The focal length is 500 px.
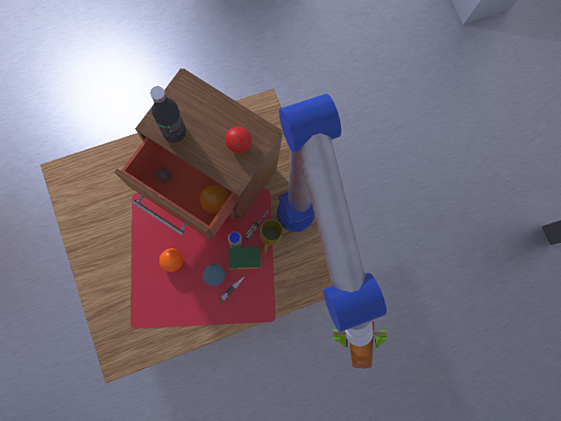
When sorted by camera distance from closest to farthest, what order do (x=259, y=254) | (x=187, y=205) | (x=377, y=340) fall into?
(x=377, y=340) < (x=187, y=205) < (x=259, y=254)

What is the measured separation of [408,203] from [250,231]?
1041 mm

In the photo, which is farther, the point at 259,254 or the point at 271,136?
the point at 259,254

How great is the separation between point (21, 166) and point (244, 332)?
1.259m

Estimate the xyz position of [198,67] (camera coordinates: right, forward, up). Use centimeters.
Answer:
(-39.5, 242.4, 69.1)

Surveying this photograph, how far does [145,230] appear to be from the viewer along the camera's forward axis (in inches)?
61.97

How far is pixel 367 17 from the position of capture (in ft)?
8.286

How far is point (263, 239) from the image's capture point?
1527 millimetres

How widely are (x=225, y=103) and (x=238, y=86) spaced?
116.3 centimetres

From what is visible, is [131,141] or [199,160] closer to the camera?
[199,160]

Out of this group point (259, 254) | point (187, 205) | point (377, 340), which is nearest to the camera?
point (377, 340)

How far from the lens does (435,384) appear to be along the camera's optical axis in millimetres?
2194

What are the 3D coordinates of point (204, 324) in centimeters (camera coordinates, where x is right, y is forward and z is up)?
(-23.0, 152.8, -34.8)

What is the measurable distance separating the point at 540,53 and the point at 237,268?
199.7cm

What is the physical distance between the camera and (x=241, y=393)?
2.143 metres

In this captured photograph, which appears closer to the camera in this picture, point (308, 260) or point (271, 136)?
point (271, 136)

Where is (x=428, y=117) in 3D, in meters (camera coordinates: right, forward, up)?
(0.716, 2.437, 0.453)

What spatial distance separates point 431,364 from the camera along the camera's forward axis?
2210 mm

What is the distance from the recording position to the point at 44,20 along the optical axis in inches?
95.57

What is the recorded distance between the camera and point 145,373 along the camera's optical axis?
213.8 centimetres

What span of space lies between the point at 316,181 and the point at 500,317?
1.672m

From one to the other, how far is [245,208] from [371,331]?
55.3 cm

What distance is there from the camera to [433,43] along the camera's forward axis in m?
2.517
